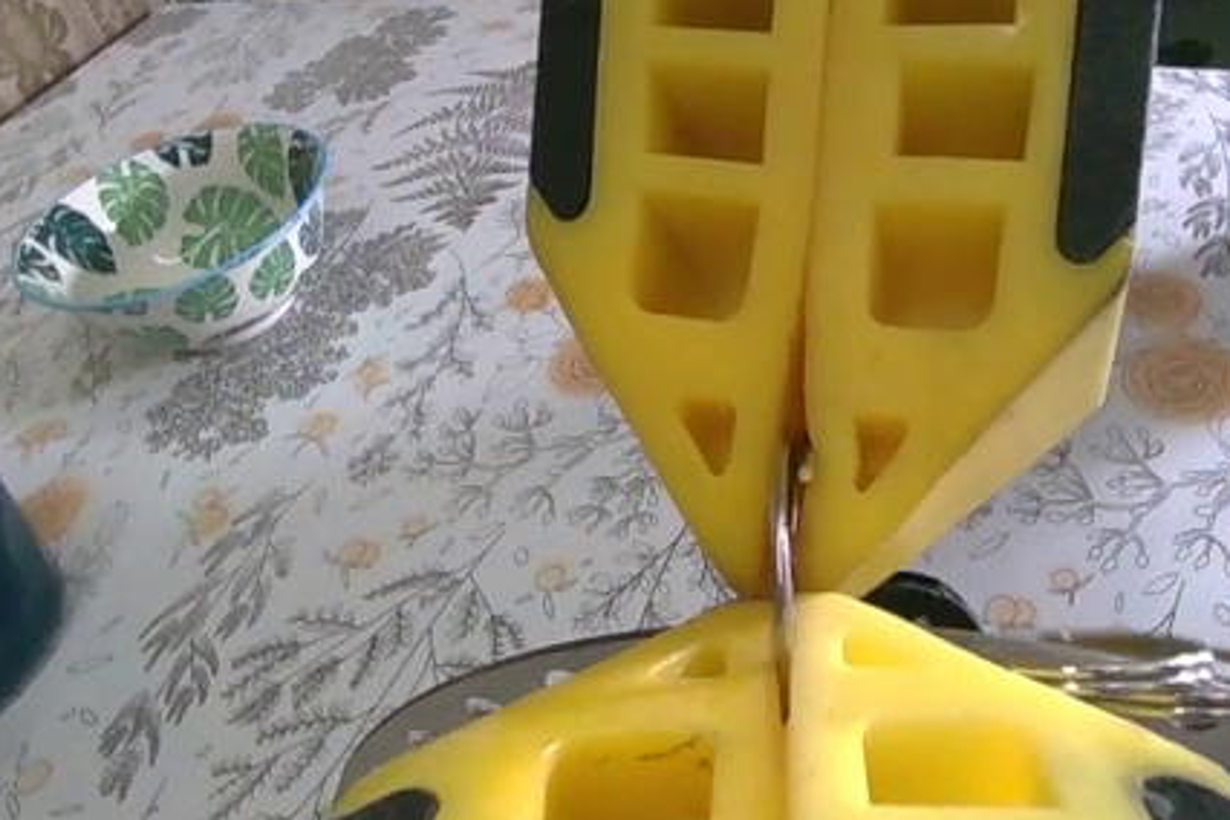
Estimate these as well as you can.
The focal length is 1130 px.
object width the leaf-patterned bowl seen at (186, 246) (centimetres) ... 11.8
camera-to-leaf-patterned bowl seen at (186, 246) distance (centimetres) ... 48.7
